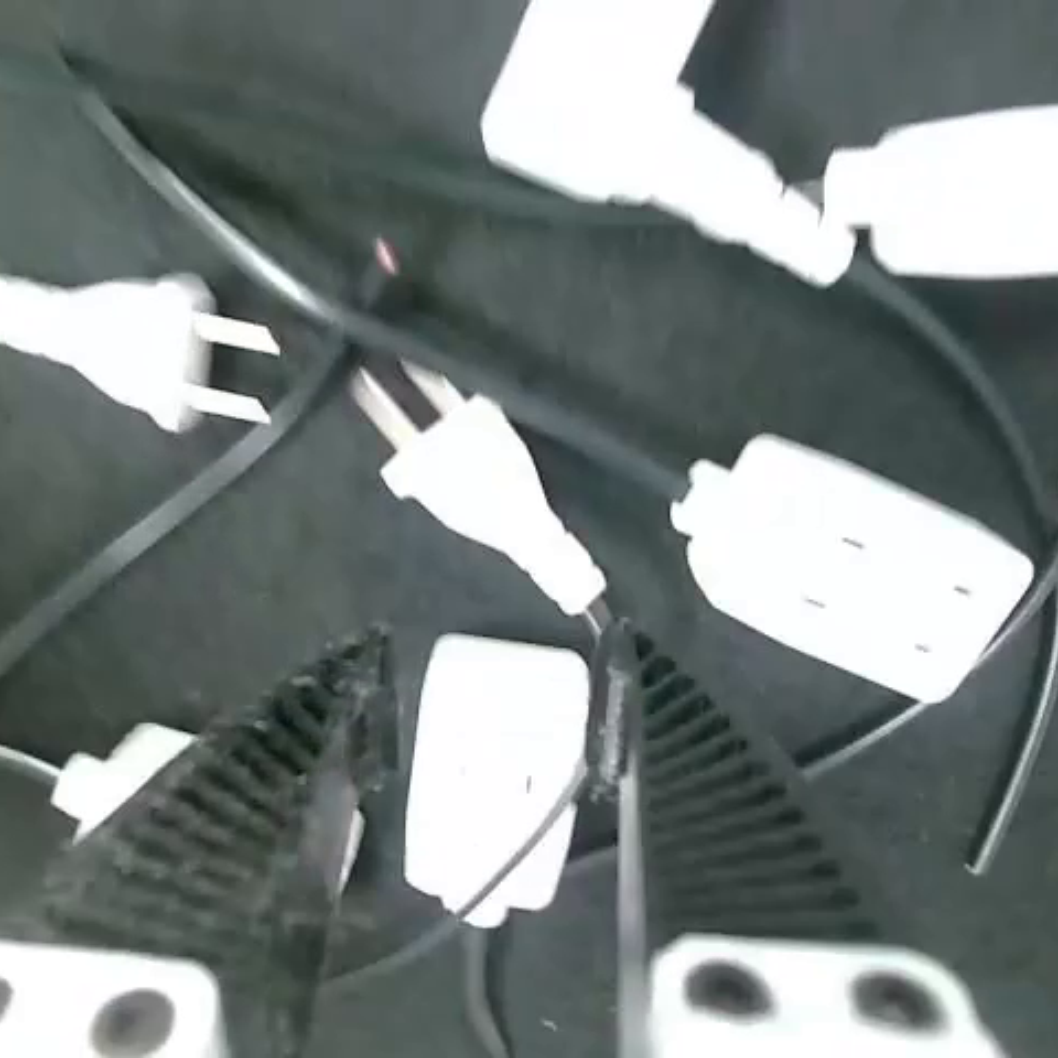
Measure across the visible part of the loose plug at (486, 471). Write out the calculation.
Real size ≈ 1.9 cm
Endpoints: (448, 528), (514, 432)
Size in pixels = √((514 - 448)² + (528 - 432)²) = 116 px
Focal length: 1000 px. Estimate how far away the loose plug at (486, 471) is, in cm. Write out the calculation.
Distance = focal length · real size / size in pixels = 1000 · 1.9 / 116 = 16.4 cm
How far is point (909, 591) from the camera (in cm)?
15.9
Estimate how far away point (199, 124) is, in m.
0.16
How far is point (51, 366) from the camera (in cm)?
17.8
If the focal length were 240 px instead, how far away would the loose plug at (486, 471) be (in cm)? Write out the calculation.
Distance = focal length · real size / size in pixels = 240 · 1.9 / 116 = 3.9 cm
